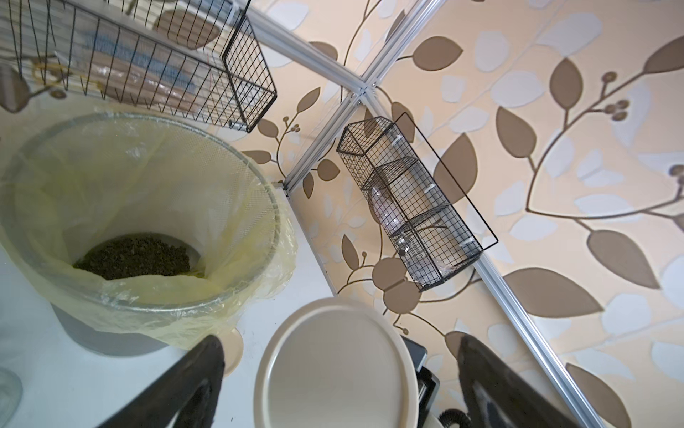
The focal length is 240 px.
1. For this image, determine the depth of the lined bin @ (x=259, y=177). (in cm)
Around 39.7 centimeters.
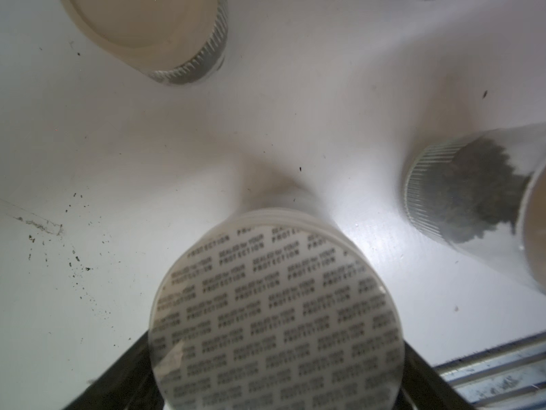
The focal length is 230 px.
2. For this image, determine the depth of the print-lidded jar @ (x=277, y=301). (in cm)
Around 7.0 centimeters.
